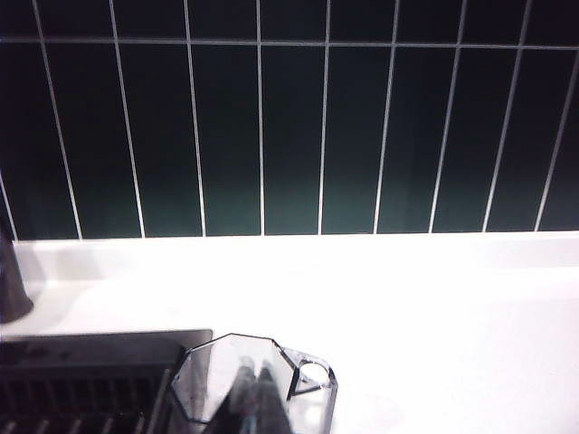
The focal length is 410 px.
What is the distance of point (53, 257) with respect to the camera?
52.3 cm

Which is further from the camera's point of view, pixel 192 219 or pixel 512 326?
pixel 192 219

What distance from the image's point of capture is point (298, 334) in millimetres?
455

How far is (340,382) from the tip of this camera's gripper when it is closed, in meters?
0.32

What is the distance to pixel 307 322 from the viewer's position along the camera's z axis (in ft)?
1.56

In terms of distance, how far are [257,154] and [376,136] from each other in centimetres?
15.2

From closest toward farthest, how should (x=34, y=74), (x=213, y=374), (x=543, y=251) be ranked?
(x=213, y=374)
(x=34, y=74)
(x=543, y=251)

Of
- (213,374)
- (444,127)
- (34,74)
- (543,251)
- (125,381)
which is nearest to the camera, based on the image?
(213,374)

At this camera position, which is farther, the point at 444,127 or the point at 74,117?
the point at 444,127

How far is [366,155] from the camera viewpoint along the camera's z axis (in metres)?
0.53

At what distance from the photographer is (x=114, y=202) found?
518 millimetres

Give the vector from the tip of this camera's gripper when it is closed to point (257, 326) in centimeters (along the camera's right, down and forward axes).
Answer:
(-3.3, 8.9, 37.0)

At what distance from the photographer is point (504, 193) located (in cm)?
56.5

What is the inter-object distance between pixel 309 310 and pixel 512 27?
41.1 centimetres

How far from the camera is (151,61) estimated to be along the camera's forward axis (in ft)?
1.51

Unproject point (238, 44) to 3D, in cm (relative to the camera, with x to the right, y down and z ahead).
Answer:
(-6.3, -19.2, 46.4)

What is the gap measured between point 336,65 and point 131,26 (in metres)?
0.23

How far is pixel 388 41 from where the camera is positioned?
0.48m

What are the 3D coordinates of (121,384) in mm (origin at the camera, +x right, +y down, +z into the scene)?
(-171, 168, 410)

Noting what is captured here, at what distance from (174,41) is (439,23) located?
0.988 feet

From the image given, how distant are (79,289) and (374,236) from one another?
0.39 metres

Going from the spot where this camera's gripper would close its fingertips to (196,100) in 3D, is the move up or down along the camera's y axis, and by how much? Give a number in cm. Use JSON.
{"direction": "up", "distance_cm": 17.1}

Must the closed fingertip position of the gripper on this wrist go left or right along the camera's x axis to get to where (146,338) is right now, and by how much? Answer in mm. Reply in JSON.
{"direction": "left", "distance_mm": 148}

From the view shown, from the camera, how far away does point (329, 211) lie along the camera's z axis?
0.55 m

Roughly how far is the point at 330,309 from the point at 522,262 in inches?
11.79

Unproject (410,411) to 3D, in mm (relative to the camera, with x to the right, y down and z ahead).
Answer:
(101, 172, 362)
